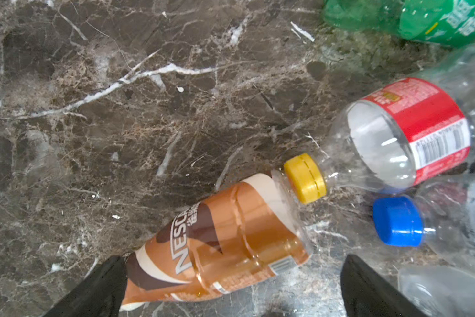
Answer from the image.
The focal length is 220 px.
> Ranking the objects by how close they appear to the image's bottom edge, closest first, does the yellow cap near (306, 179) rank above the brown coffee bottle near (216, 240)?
no
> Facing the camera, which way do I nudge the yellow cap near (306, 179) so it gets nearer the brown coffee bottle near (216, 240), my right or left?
right
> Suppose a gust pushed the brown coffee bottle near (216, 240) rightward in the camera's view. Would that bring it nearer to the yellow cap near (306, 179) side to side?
yes
